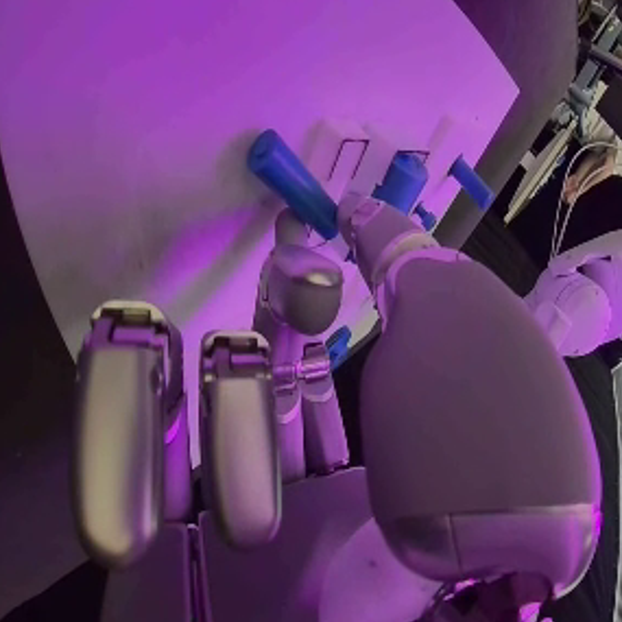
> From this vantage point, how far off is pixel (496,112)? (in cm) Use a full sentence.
Pixel (496,112) is at a depth of 22.7 centimeters.
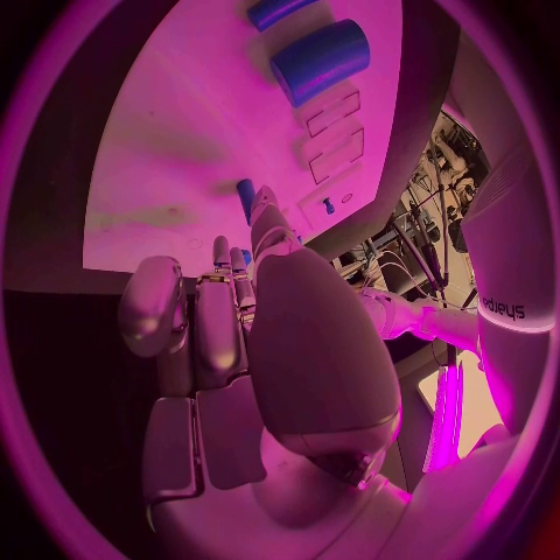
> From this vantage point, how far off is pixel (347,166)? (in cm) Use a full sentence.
Pixel (347,166) is at a depth of 18.2 centimeters.
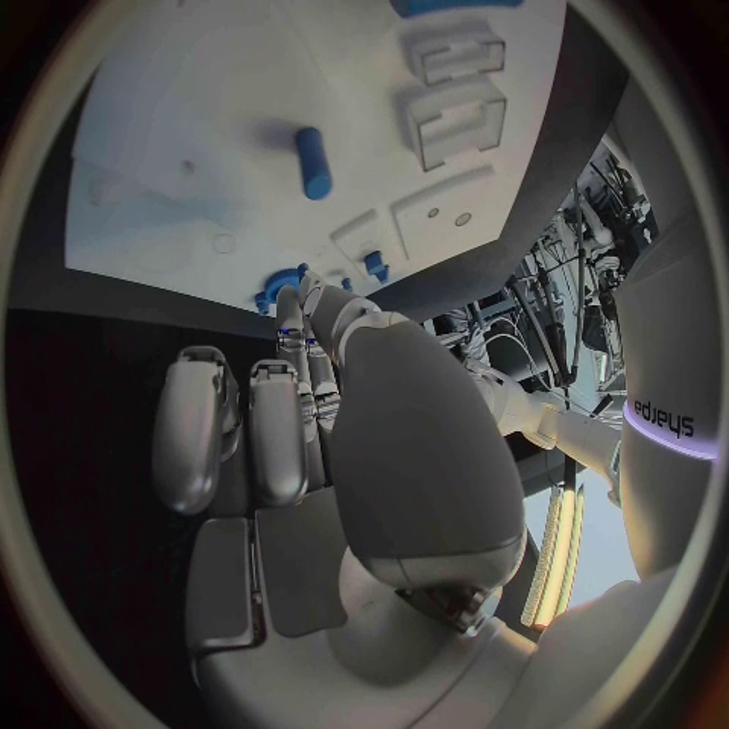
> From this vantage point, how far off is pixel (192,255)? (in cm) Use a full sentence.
Pixel (192,255) is at a depth of 13.9 centimeters.
